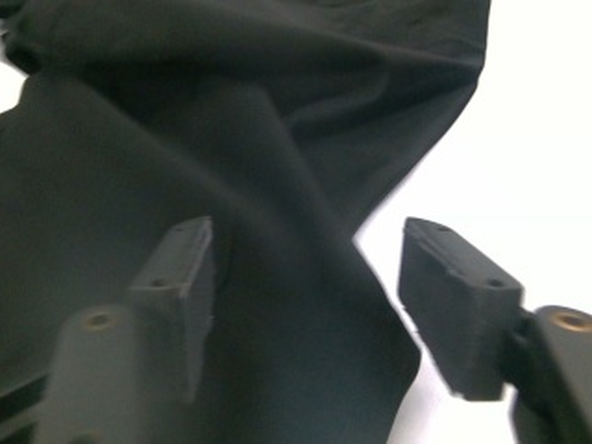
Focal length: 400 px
1. how far behind the spot at pixel (256, 391), depth-wise, is the cloth at (158, 167)? Round it.
0.05 m farther.
2. Determine whether the spot at pixel (187, 139) or the spot at pixel (197, 271) is closer to the camera.
The spot at pixel (197, 271) is closest.
3. How far is the spot at pixel (71, 171) from me, looking through this camera? Round it.
Its depth is about 0.15 m.
4. At what distance from the camera does the spot at pixel (4, 95) appear? Round it.
It's 0.19 m away.
5. how far away is the spot at pixel (256, 391) from the spot at pixel (4, 95)
Round it.
It comes to 0.19 m.
6. What's the depth to the spot at pixel (63, 311)? Round it.
0.11 m from the camera.
7. I want to know how far the cloth at (158, 167) is from the spot at pixel (487, 58). Round it.
0.18 m or so.
